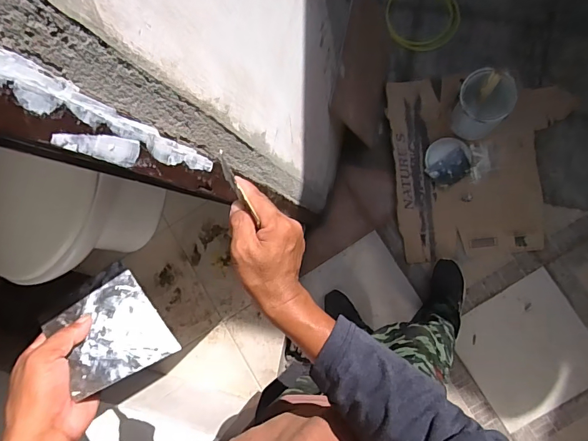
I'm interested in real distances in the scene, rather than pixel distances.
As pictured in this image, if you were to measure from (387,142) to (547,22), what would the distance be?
2.324ft

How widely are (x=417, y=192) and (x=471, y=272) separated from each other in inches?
13.91

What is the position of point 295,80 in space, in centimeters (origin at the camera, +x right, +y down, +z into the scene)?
(0.5, -25.2, 69.5)

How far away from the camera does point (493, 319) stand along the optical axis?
1.456 m

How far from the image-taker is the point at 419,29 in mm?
1457

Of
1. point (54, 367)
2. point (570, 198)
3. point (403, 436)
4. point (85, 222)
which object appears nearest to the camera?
point (403, 436)

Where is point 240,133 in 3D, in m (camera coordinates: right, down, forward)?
(-0.066, -0.109, 0.492)

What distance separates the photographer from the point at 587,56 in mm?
1322

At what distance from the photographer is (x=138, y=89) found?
0.304 meters

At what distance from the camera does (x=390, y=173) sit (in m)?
1.384

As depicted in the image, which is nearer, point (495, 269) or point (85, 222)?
point (85, 222)

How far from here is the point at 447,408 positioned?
1.145 ft

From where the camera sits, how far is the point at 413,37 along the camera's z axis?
1.477 metres

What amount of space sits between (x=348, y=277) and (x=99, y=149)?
1217 millimetres

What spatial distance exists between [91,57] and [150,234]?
4.622 feet

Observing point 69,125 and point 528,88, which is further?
point 528,88

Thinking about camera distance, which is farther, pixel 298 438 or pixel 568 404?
pixel 568 404

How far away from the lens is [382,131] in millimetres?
1394

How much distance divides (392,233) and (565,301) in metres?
0.686

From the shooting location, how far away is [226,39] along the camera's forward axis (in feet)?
1.377

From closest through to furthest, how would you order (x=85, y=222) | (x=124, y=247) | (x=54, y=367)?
(x=54, y=367), (x=85, y=222), (x=124, y=247)

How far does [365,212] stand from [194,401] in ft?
2.922

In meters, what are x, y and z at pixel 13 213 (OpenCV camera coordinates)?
(-0.765, -0.020, 1.138)
